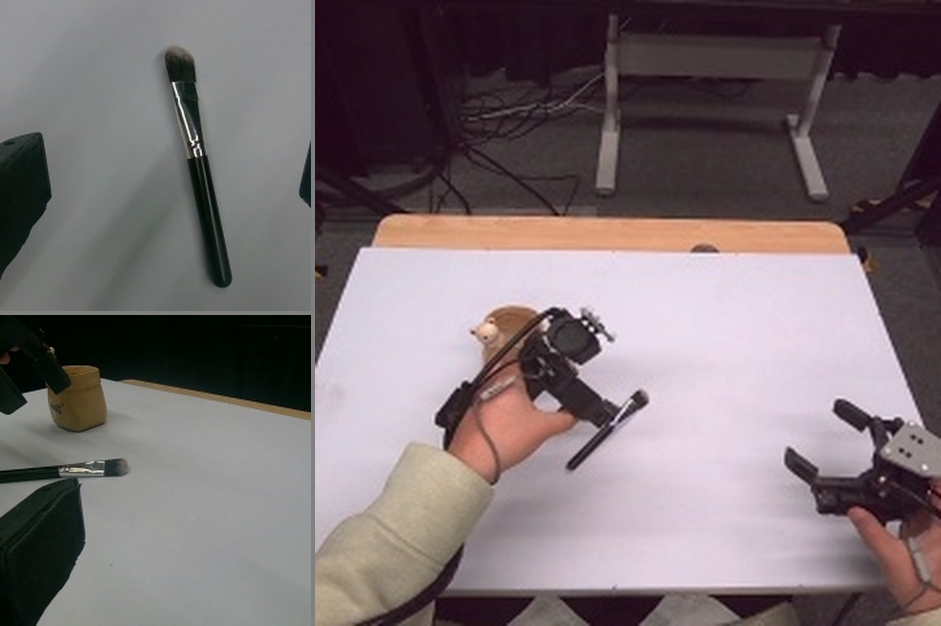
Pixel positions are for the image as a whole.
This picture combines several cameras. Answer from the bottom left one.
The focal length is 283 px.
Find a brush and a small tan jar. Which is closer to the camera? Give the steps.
Brush: at (56, 471), depth: about 28.6 cm
Small tan jar: at (77, 397), depth: about 37.5 cm
Compare the depths: 28.6 < 37.5
Closer to the camera: brush
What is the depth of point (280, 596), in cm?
16.5
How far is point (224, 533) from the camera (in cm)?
21.3
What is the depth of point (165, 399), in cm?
52.5
